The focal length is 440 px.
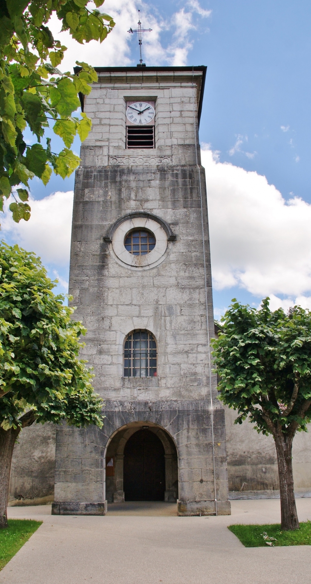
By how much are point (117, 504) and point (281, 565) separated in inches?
370

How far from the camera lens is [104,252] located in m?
15.0

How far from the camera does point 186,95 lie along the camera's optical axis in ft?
56.0

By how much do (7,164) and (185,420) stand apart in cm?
1103

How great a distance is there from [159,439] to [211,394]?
459 cm

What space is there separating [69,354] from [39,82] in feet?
21.0

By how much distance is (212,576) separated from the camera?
6797 mm

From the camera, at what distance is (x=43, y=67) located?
3566 mm

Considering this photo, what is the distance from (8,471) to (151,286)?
6935mm

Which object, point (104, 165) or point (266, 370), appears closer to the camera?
point (266, 370)

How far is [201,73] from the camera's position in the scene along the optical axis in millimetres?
17234

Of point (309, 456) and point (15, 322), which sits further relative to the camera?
point (309, 456)

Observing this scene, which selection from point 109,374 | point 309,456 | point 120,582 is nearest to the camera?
point 120,582

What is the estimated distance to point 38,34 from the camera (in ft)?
11.5

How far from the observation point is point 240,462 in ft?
53.4

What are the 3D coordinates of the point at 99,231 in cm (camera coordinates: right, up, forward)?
(-195, 210, 1524)

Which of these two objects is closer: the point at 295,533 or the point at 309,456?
the point at 295,533

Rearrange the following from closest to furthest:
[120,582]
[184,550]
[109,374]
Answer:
[120,582]
[184,550]
[109,374]

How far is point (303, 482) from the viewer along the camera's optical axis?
16.7m

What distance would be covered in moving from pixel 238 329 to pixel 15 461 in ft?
34.1

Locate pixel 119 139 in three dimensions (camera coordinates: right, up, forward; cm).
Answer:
(-133, 570, 1647)

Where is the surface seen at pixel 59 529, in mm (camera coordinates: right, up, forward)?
(-2269, -5599, 10422)

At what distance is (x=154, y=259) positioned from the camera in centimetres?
1490
